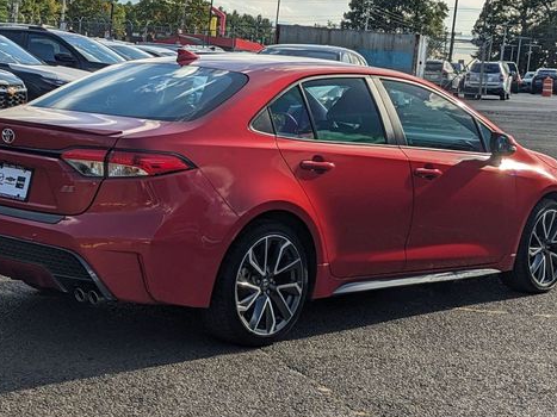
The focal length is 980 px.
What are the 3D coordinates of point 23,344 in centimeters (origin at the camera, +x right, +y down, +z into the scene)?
(-126, 67, 483)

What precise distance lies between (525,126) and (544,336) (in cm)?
2053

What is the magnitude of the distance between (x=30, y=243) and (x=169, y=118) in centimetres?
93

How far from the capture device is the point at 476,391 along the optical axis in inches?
180

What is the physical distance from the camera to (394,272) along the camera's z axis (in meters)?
5.73

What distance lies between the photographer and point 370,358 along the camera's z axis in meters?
5.03

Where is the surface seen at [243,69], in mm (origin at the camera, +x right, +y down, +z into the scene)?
(-189, -760, 5379)

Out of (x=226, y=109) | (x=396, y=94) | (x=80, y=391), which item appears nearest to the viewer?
(x=80, y=391)

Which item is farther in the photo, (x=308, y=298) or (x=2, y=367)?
(x=308, y=298)

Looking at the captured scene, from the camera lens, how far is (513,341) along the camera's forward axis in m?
5.53

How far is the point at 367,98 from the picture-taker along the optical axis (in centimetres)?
573

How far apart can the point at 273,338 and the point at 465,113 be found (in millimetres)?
2123

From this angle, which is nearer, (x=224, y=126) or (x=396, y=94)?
(x=224, y=126)

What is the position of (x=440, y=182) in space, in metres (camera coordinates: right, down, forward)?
(0.96, -0.15, 5.86)

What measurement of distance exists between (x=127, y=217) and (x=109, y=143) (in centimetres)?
36

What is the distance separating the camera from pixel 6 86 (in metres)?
12.4

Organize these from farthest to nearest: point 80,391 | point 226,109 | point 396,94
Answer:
point 396,94 > point 226,109 > point 80,391

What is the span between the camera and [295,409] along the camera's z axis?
417 centimetres

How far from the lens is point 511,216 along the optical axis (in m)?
6.39

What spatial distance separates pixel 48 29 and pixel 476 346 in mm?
13446

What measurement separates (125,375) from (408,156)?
7.15 ft

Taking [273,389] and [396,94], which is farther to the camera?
[396,94]

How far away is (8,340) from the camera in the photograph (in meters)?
4.90
